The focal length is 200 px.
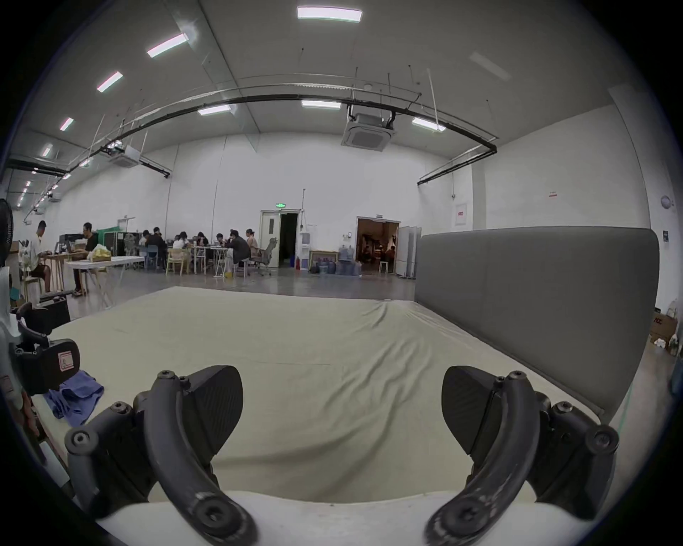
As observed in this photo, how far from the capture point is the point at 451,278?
1.011m

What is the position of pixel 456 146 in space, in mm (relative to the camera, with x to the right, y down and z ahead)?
(4487, -4937, 6044)

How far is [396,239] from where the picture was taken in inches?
291.00

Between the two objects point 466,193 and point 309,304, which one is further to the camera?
point 466,193

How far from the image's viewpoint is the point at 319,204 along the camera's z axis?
274.33 inches

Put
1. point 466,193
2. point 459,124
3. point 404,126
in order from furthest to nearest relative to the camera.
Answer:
1. point 466,193
2. point 404,126
3. point 459,124

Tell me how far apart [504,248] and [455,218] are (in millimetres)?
8297

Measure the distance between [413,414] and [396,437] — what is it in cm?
8.3

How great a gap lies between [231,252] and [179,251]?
1519 millimetres

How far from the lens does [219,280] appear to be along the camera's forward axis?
4.175m

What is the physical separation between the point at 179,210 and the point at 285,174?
4586 millimetres

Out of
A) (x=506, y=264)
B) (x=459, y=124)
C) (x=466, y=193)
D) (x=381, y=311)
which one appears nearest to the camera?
(x=506, y=264)

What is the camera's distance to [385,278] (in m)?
6.463

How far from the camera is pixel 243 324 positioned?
2.708 feet

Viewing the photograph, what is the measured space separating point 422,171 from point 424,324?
821.8 cm

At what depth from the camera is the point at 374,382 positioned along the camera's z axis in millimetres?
504

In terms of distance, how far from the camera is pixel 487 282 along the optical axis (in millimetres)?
736

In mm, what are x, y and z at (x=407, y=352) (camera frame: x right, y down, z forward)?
(242, 290, 681)

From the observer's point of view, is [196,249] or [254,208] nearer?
[196,249]

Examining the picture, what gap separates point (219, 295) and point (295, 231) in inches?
243.71

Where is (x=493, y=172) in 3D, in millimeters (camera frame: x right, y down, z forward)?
(5871, -3887, 5718)

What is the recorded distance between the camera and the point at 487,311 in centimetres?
71.8

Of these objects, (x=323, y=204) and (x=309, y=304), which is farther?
(x=323, y=204)
